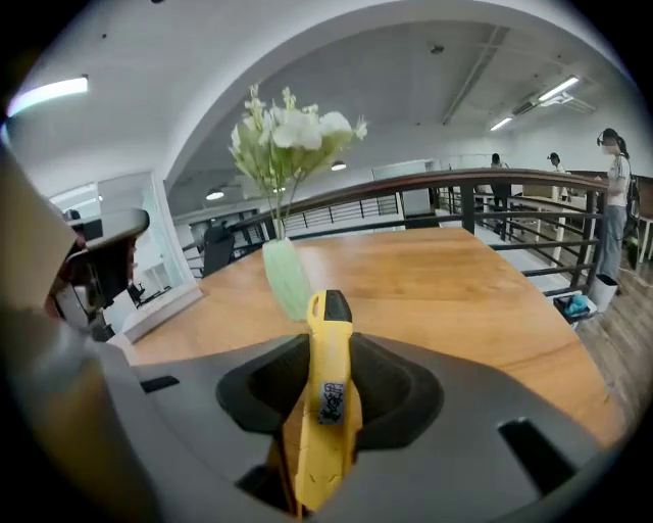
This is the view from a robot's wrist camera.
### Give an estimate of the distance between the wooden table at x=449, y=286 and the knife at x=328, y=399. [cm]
29.2 cm

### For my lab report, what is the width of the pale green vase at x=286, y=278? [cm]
5.6 cm

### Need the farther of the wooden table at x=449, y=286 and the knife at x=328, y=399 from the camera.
the wooden table

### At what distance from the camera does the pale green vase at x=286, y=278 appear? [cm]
21.3 cm

